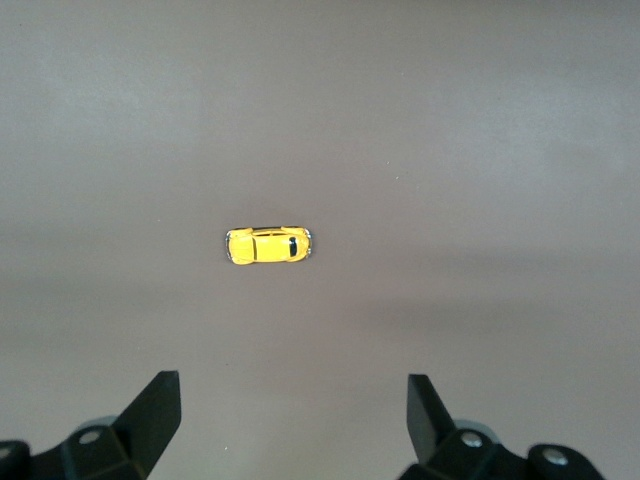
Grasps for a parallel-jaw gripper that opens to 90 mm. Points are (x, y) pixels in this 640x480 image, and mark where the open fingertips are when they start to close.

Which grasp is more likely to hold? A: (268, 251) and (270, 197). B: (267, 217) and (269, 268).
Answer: B

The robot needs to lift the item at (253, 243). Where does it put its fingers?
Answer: [[267, 220], [271, 265]]

